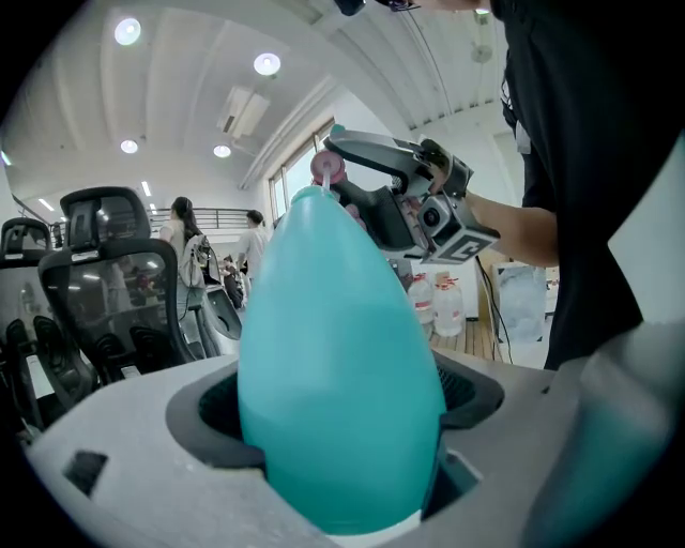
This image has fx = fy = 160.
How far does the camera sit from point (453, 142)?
1598 mm.
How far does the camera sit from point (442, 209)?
119 mm.
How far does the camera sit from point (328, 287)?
69 mm.
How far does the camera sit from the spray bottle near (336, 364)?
55 mm.
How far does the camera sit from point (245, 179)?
4644 mm.
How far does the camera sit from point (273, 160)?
4172 mm.
